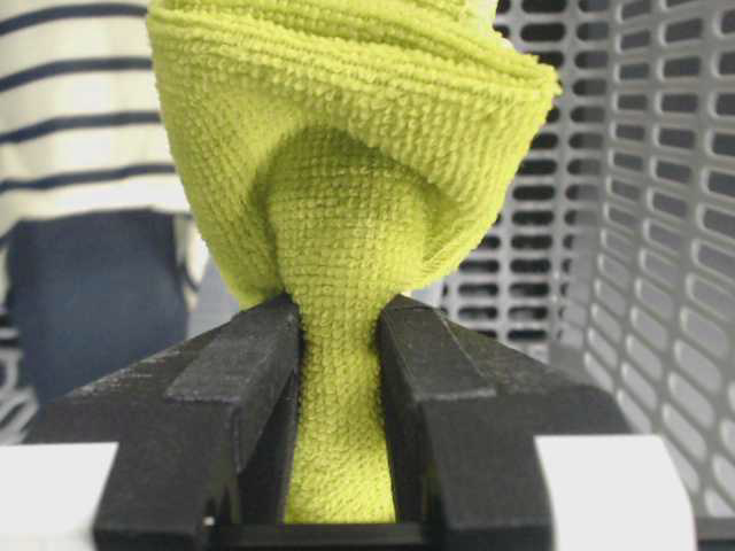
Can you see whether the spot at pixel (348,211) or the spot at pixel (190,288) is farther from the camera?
The spot at pixel (190,288).
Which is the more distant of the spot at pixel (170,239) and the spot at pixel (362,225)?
The spot at pixel (170,239).
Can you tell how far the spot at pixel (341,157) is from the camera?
13.6 centimeters.
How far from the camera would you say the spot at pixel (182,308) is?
33.2 centimeters.
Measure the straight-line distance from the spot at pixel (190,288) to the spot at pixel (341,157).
21.1 centimeters.
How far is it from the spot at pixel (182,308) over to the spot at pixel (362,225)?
21.3 centimeters.
